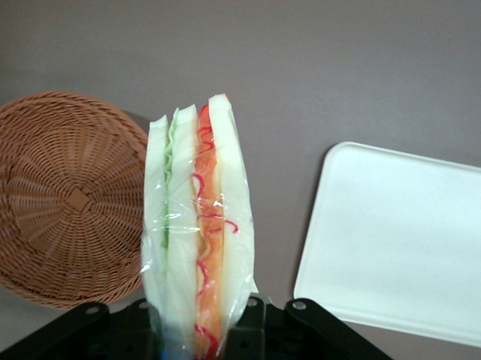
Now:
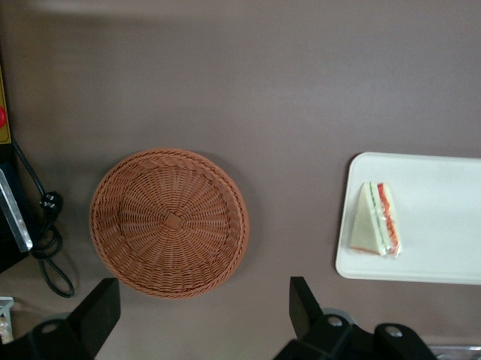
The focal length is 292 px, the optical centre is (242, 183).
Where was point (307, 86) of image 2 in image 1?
[277, 44]
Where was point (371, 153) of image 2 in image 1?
[355, 144]
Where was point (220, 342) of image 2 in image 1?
out of view
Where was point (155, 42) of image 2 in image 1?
out of view
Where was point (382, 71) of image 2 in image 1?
[379, 37]
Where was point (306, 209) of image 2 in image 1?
[260, 209]
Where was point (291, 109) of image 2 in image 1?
[253, 72]
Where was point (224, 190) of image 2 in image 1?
hidden
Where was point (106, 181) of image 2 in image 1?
out of view
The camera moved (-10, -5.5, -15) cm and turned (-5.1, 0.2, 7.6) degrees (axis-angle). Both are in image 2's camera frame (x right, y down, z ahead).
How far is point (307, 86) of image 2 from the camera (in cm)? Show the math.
Same point in image 1: (277, 44)
Lens distortion: small
With the camera's turn undone = (277, 44) rotated by (5.1, -0.2, -7.6) degrees = (256, 7)
Disparity in y = 7 - 86 = -79 px
Pixels from centre = 7 - 183 = -176 px
Depth = (focal length * move down - pixels from centre * move ahead) / disparity = (292 * (-5.5) - (-176) * (-15)) / (-79) = (-1606 - 2640) / (-79) = -4246 / (-79) = 53.7 cm
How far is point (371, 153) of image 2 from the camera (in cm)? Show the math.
Same point in image 1: (355, 144)
Lens distortion: small
With the camera's turn undone = (355, 144) rotated by (5.1, -0.2, -7.6) degrees = (348, 102)
Disparity in y = 102 - 153 = -51 px
Pixels from centre = 102 - 183 = -81 px
Depth = (focal length * move down - pixels from centre * move ahead) / disparity = (292 * (-5.5) - (-81) * (-15)) / (-51) = (-1606 - 1215) / (-51) = -2821 / (-51) = 55.3 cm
